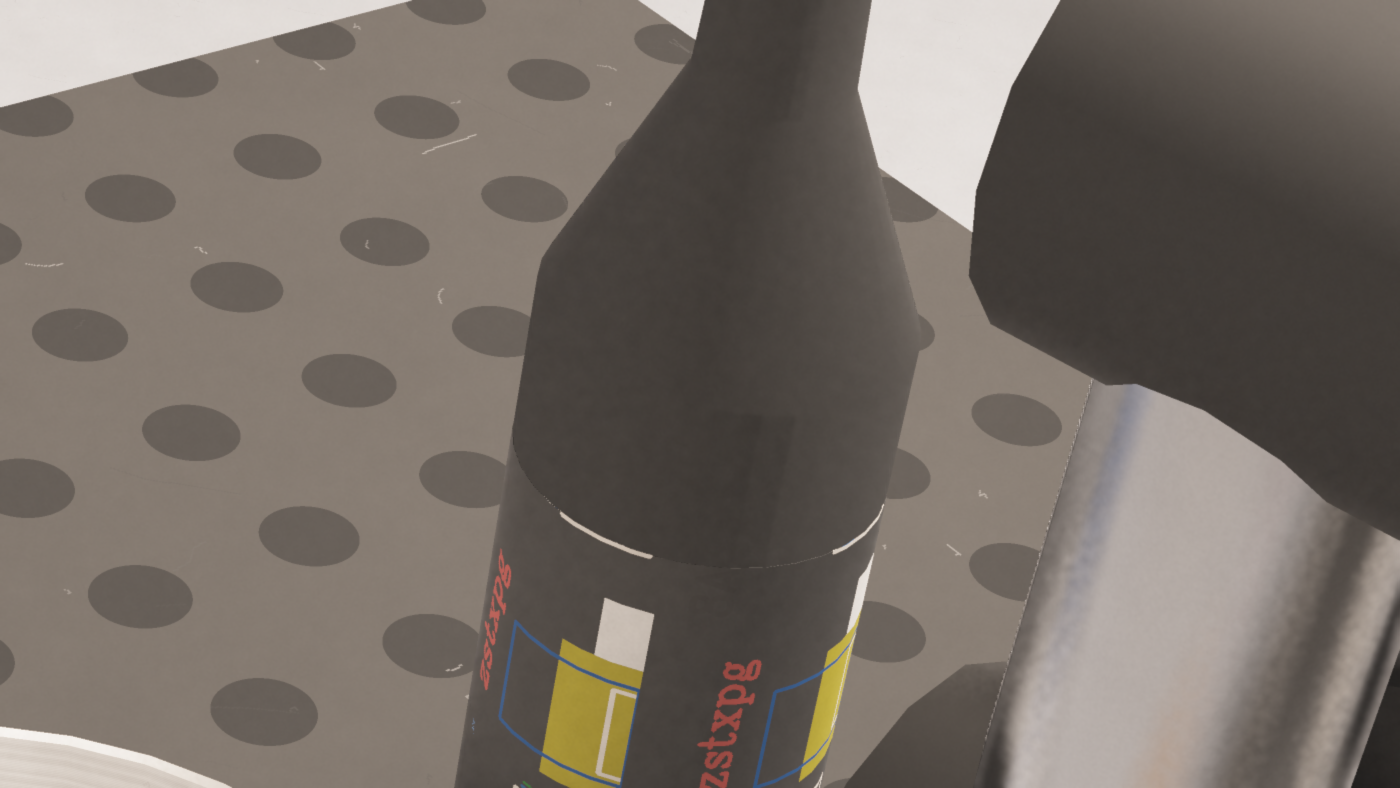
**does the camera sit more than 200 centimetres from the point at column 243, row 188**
no

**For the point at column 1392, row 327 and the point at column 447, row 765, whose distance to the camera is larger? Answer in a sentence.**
The more distant is the point at column 447, row 765.

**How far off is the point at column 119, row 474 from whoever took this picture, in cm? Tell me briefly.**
Around 101.7 centimetres.

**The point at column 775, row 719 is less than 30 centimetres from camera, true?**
no

